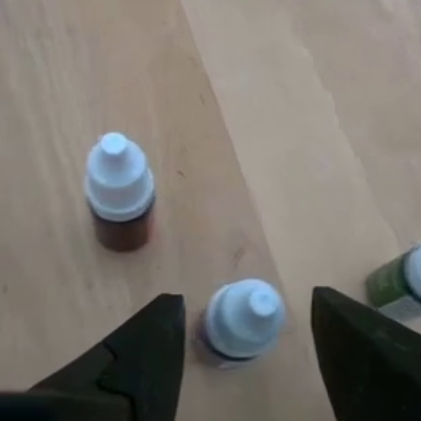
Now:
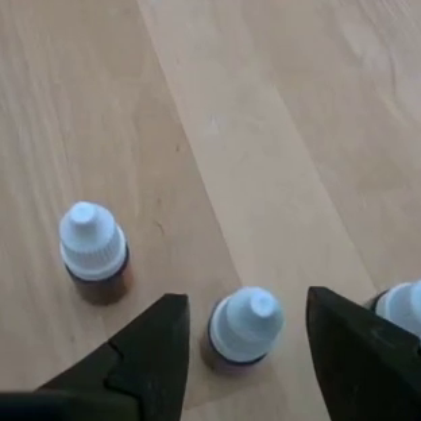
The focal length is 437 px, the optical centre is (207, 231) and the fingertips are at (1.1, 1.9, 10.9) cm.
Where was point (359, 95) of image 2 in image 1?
[388, 52]
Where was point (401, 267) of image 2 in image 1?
out of view
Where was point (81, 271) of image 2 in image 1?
[106, 210]
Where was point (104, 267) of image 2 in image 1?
[130, 207]
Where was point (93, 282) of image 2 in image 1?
[117, 224]
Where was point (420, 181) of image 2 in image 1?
out of view
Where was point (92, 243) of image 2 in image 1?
[121, 178]
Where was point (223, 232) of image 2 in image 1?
[247, 184]
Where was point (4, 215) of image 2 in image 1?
[21, 155]
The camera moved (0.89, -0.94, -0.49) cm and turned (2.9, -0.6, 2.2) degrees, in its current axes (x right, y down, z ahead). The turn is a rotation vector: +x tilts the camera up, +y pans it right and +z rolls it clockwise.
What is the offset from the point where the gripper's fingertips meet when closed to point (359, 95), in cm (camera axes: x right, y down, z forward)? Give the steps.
Same point in image 1: (388, 52)
Lens distortion: small
Without the rotation = (388, 52) rotated by (-2.9, 0.6, -2.2) degrees = (383, 70)
Shift in y = 70 - 95 = -25 px
Pixels from centre = 70 - 231 = -161 px
Depth = (focal length * move down - pixels from centre * move ahead) / shift = (437 * (-0.94) - (-161) * (-0.49)) / (-25) = (-410.78 - 78.89) / (-25) = -489.67 / (-25) = 19.6 cm
Right of the camera = (x - centre x) * depth / focal length = (359 - 207) * 19.6 / 437 = 6.8 cm
Down from the camera = (y - centre y) * depth / focal length = (95 - 231) * 19.6 / 437 = -6.1 cm
Offset = (right, down, depth) - fingertips = (6.8, -6.1, 19.6) - (1.1, 1.9, 10.9) = (5.7, -8.0, 8.7) cm
Would the fingertips close on that exact spot? no
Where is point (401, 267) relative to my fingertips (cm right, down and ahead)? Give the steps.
Same point in image 1: out of view, so can't triangulate
Depth ≈ 15.7 cm
Right of the camera = (x - centre x) * depth / focal length = (401 - 207) * 15.7 / 437 = 7.0 cm
Down from the camera = (y - centre y) * depth / focal length = (267 - 231) * 15.7 / 437 = 1.3 cm
Offset = (right, down, depth) - fingertips = (7.0, 1.3, 15.7) - (1.1, 1.9, 10.9) = (5.9, -0.6, 4.8) cm
Would the fingertips close on that exact spot? no
